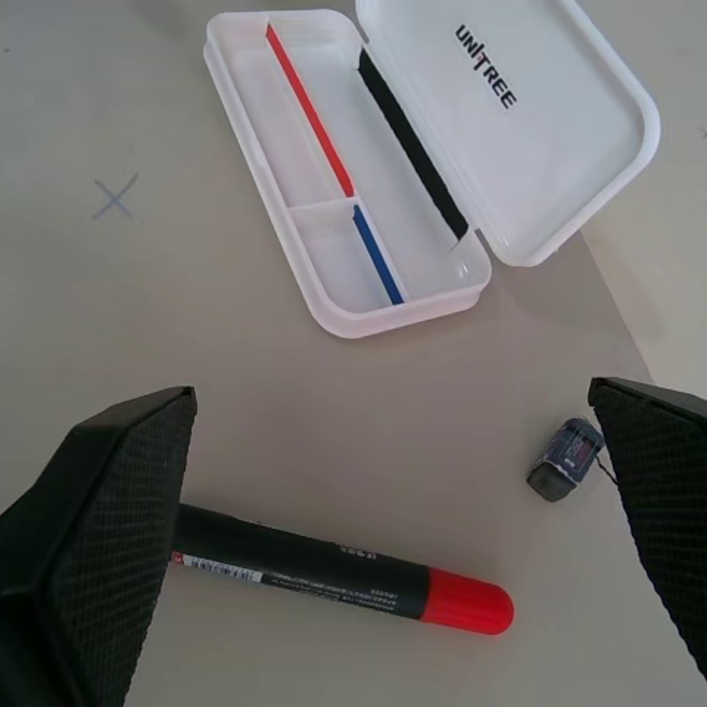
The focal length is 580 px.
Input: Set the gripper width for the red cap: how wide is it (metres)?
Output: To grasp the red cap, the gripper must open about 0.015 m.
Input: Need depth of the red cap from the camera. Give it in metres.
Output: As far as I can tell, the red cap is 0.191 m from the camera.
